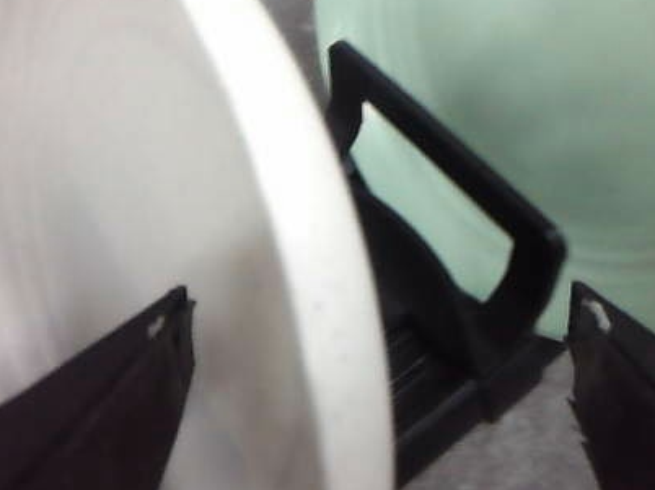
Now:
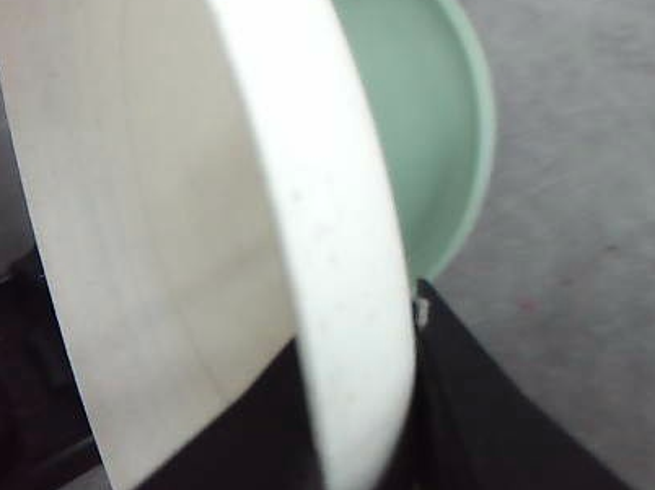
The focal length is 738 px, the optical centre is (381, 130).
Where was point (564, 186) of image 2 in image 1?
out of view
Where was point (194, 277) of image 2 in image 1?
out of view
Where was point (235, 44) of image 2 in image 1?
moved
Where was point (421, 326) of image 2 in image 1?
on the gripper
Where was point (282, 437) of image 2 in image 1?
on the gripper
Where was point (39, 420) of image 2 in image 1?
out of view
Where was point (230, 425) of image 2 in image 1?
on the gripper
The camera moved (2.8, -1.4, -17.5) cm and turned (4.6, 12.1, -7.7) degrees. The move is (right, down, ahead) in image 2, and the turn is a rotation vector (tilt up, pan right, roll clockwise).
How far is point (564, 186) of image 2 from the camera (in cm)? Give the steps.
Same point in image 1: out of view, so can't triangulate
Depth by eye: about 55.9 cm
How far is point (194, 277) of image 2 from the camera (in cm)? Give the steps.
Same point in image 1: out of view, so can't triangulate
Depth by eye: about 18.8 cm
